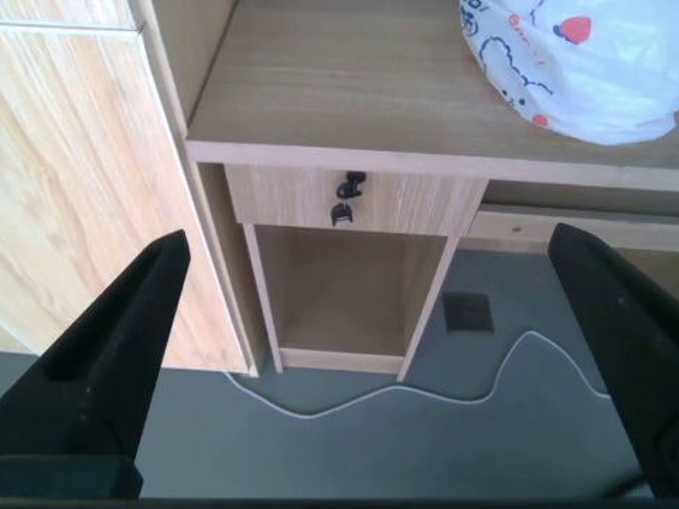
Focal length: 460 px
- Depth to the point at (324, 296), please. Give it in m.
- 0.995 meters
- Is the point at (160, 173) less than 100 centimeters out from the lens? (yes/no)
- yes
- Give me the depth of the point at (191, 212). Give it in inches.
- 21.7 inches
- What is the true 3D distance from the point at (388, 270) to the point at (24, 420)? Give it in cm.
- 97.5 centimeters
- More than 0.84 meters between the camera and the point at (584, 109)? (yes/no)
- no
